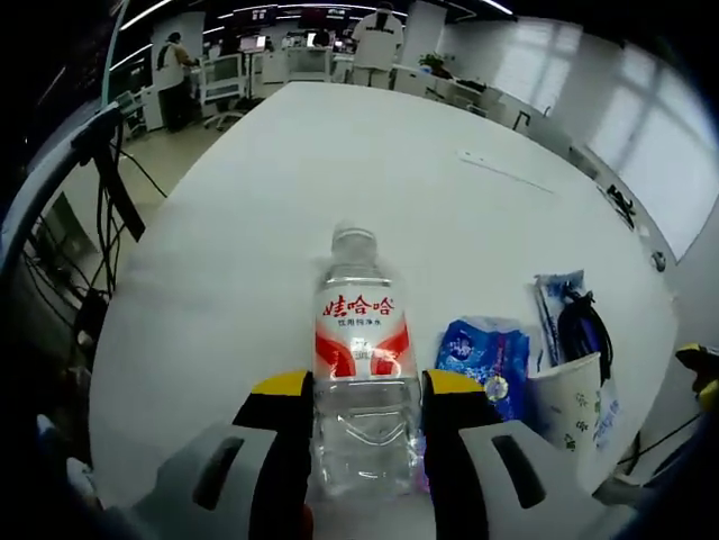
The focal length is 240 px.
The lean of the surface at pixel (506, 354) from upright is 31 deg.
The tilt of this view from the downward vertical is 37 deg.
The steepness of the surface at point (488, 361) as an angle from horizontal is 18 deg.
